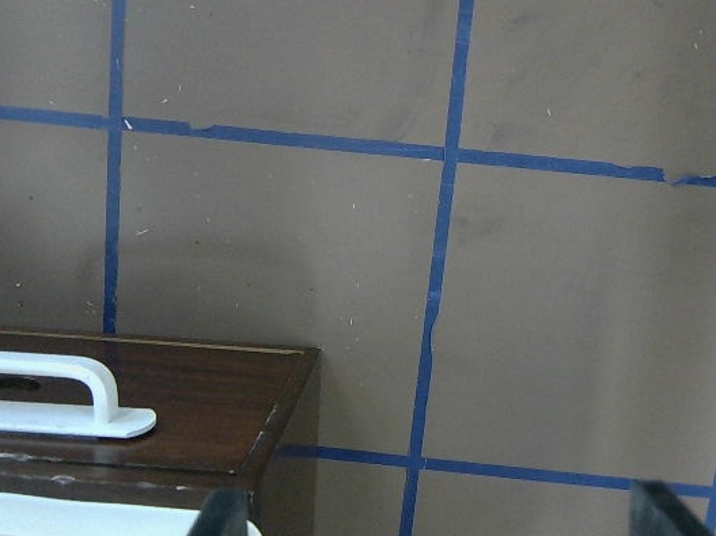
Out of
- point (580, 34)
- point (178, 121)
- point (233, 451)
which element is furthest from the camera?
point (178, 121)

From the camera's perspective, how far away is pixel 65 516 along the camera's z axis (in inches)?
10.88

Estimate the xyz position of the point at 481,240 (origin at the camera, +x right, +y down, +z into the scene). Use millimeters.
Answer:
(90, -20, 458)

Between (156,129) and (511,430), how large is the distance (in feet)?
1.14

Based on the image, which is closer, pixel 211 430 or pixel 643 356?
pixel 211 430

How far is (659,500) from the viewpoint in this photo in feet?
0.43

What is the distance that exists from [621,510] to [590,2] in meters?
0.38

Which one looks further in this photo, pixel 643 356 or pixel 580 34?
pixel 643 356

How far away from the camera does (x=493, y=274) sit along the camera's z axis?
46.1 cm

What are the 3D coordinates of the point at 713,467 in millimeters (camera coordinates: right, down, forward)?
(275, 155, 474)

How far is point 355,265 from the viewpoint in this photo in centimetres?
46.8

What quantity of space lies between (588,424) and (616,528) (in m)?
0.09

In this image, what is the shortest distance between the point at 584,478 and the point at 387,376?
0.571ft

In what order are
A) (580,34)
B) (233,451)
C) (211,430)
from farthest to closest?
(580,34), (211,430), (233,451)

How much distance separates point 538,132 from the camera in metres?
0.44

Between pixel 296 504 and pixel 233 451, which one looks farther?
pixel 296 504

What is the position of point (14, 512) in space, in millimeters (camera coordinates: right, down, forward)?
(-149, 106, 279)

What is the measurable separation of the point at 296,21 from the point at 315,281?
0.18 metres

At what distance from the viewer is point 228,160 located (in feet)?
1.51

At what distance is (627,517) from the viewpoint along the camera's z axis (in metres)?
0.49

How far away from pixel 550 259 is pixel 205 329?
10.37 inches

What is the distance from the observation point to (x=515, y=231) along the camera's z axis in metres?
0.46

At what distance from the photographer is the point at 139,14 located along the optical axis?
44.8cm
